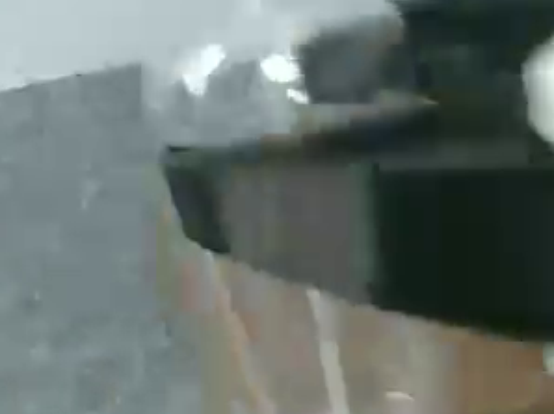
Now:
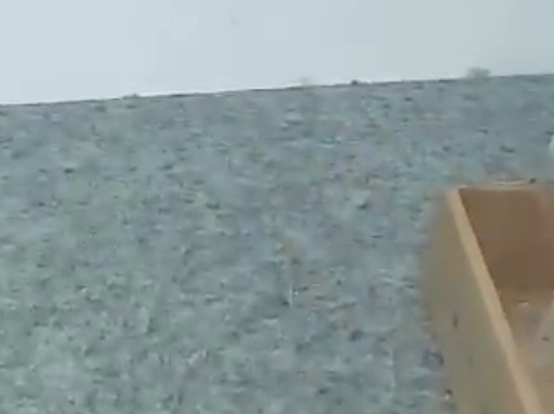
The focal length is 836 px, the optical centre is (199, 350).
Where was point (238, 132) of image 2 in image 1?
out of view
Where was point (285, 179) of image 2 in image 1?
[21, 181]
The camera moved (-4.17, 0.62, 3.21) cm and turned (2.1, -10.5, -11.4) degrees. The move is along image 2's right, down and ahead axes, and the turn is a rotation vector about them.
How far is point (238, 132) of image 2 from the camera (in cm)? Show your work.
Match in image 1: out of view, so can't triangulate
Estimated depth ≈ 50.3 cm
